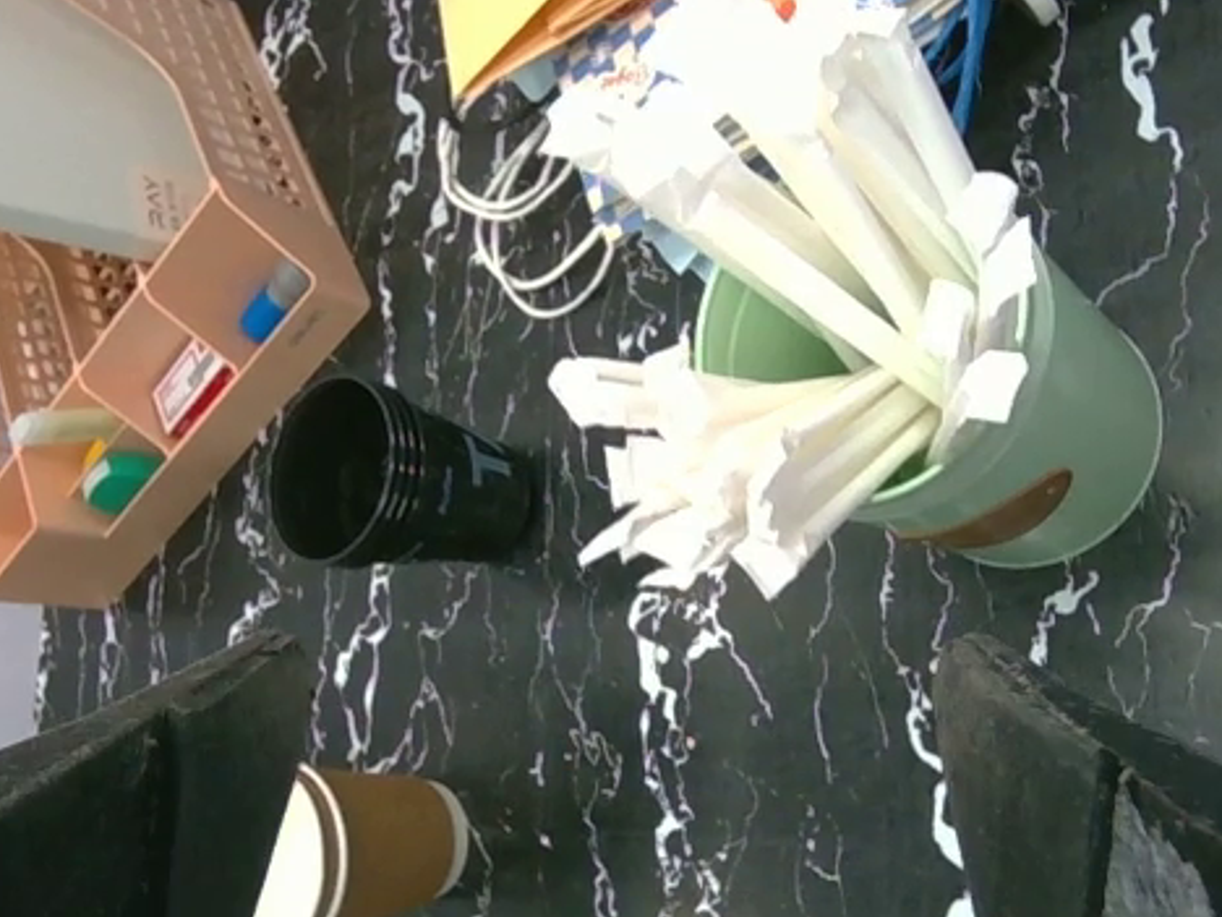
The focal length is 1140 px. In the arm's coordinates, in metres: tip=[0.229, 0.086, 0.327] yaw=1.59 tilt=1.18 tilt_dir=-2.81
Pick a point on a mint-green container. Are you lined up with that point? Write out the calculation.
Mint-green container: pixel (1035, 489)
Where the gripper would land if lowered straight down: (1167, 711)
Error right in the image: about -0.012 m
Error up in the image: about 0.065 m
Image right, in the arm's axes = (cos(yaw), sin(yaw)) = (cos(1.59), sin(1.59)) = (-0.019, 1.000)
Image up, in the arm's axes = (-sin(yaw), cos(yaw)) = (-1.000, -0.019)
Move = error right * image right + error up * image up = -0.012 * (-0.019, 1.000) + 0.065 * (-1.000, -0.019) = (-0.065, -0.013) m
New position = tip + move = (0.229, 0.086) + (-0.065, -0.013) = (0.164, 0.073) m
Length of the move = sqrt((-0.065)^2 + (-0.013)^2) = 0.066 m
Lined up (within 0.02 m)? 0.066 >= 0.02, so no
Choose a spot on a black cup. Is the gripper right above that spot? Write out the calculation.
Black cup: pixel (398, 489)
Where the gripper would land if lowered straight down: (1167, 711)
Error right in the image: about -0.286 m
Error up in the image: about 0.102 m
Image right, in the arm's axes = (cos(yaw), sin(yaw)) = (cos(1.59), sin(1.59)) = (-0.019, 1.000)
Image up, in the arm's axes = (-sin(yaw), cos(yaw)) = (-1.000, -0.019)
Move = error right * image right + error up * image up = -0.286 * (-0.019, 1.000) + 0.102 * (-1.000, -0.019) = (-0.097, -0.288) m
New position = tip + move = (0.229, 0.086) + (-0.097, -0.288) = (0.132, -0.202) m
Length of the move = sqrt((-0.097)^2 + (-0.288)^2) = 0.304 m
Lined up (within 0.02 m)? 0.304 >= 0.02, so no
